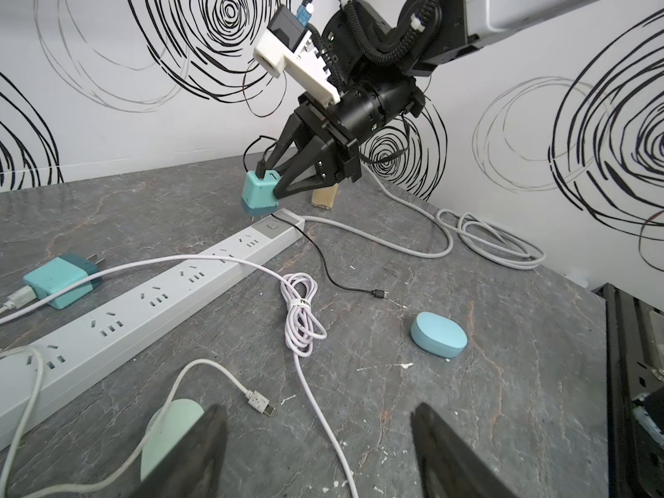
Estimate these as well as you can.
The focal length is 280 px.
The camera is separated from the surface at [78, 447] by 7.4 in.
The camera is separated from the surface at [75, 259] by 10.8 in.
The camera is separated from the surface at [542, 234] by 23.2 in.
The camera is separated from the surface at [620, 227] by 20.4 in.
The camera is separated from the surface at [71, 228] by 13.3 in.
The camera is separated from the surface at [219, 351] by 10.5 in.
